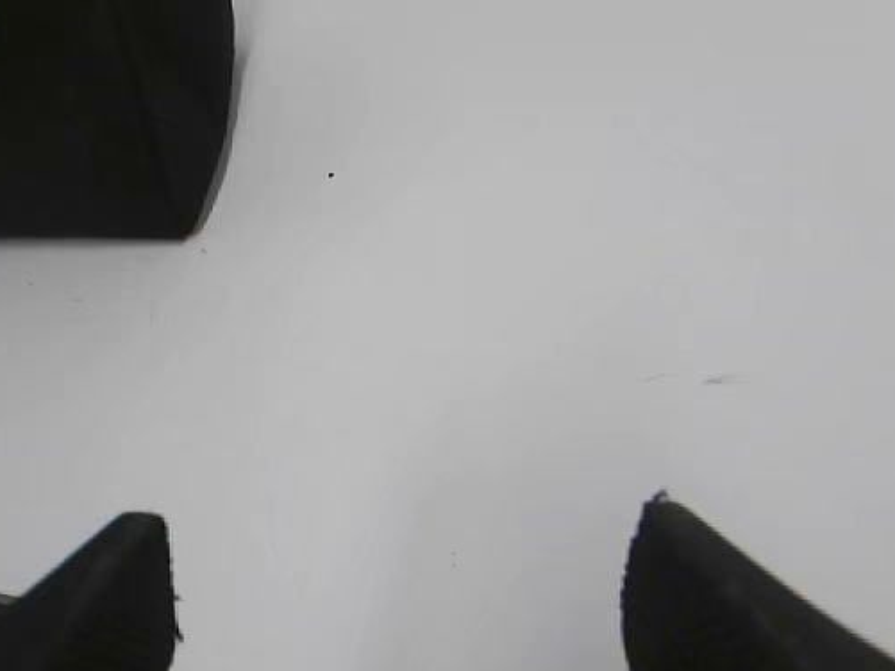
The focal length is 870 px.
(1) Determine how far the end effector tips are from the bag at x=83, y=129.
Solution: Approx. 313 millimetres
